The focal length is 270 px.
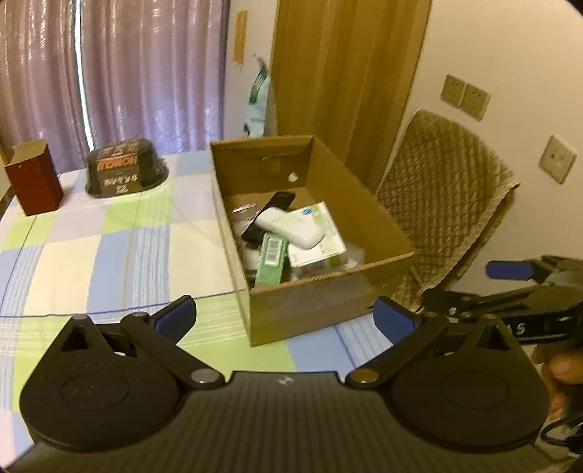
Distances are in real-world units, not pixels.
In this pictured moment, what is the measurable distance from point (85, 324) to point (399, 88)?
97.4 cm

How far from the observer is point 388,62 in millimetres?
683

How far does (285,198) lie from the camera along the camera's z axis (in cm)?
49.1

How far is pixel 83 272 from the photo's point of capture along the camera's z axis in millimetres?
368

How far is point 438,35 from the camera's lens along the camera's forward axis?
582 mm

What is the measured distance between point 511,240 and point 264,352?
672 mm

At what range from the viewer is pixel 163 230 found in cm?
46.6

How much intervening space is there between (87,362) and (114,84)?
1587 mm

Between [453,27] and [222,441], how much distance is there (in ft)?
3.183

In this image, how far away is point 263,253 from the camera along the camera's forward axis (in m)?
0.346

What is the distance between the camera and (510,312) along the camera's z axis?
0.113 metres

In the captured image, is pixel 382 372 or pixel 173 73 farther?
pixel 173 73

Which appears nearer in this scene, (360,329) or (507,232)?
(360,329)

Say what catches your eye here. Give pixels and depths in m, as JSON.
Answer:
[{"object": "black remote", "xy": [282, 199], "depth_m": 0.483}, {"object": "desk", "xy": [109, 250], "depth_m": 0.411}, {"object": "white remote", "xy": [291, 227], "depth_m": 0.371}, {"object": "white-and-green carton", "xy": [320, 236], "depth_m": 0.355}, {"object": "black bowl-shaped container", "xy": [125, 171], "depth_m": 0.502}, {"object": "green packet", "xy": [271, 258], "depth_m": 0.343}]

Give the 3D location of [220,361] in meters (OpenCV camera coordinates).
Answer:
(-0.082, 0.164, 0.310)

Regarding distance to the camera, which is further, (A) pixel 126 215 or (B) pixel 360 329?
(A) pixel 126 215

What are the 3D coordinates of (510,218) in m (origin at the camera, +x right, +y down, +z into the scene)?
(0.590, -0.035, 0.529)

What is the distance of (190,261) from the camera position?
0.424 meters
